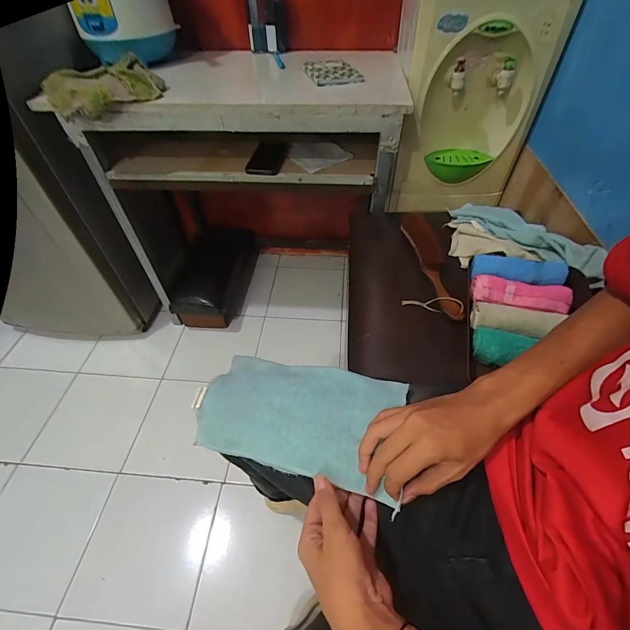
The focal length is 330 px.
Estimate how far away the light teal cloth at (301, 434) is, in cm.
40.8
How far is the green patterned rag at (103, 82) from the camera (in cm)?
71.4
